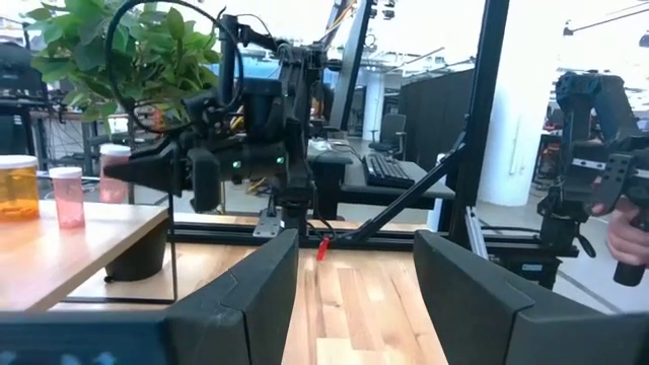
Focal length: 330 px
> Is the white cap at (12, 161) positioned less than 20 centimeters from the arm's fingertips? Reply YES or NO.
NO
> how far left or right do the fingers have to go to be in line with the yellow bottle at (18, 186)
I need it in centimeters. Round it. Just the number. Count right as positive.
-35
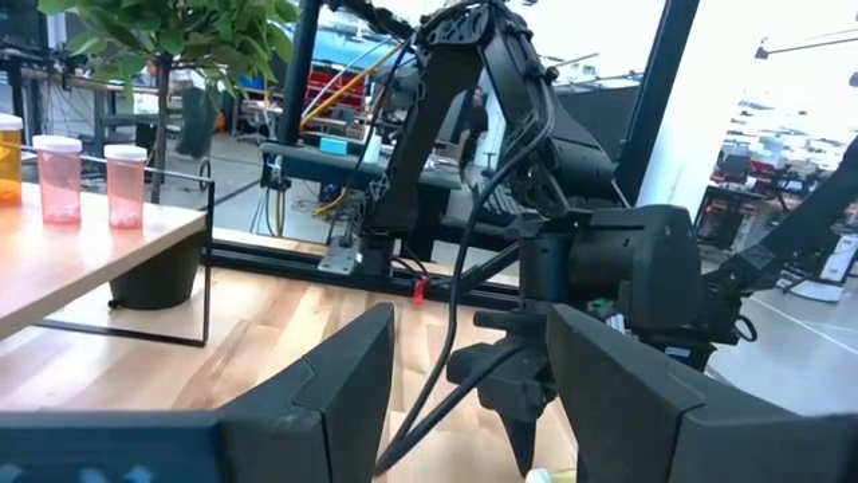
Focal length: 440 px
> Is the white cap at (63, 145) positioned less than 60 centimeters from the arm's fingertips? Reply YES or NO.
YES
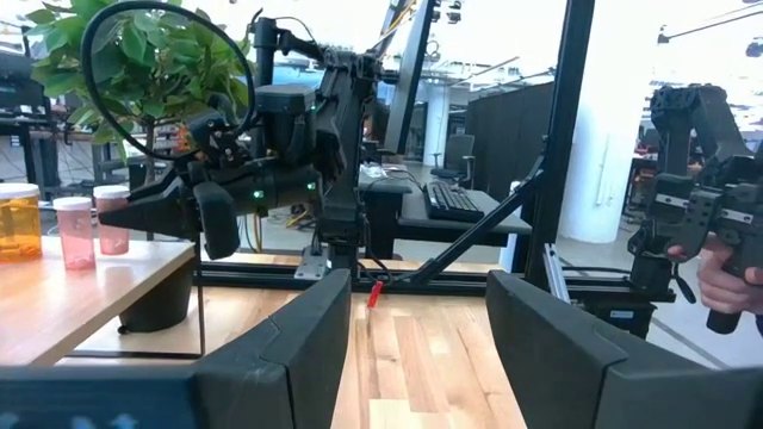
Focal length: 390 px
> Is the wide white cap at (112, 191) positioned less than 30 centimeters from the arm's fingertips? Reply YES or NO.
NO
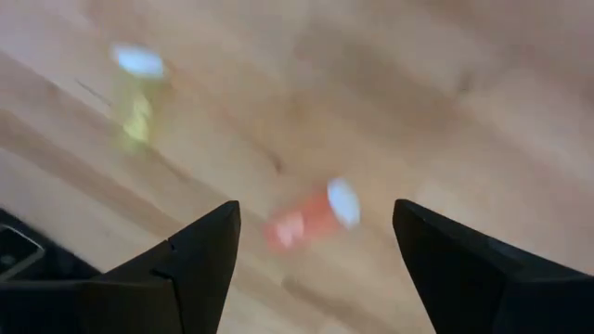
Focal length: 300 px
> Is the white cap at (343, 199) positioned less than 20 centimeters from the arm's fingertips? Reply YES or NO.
YES
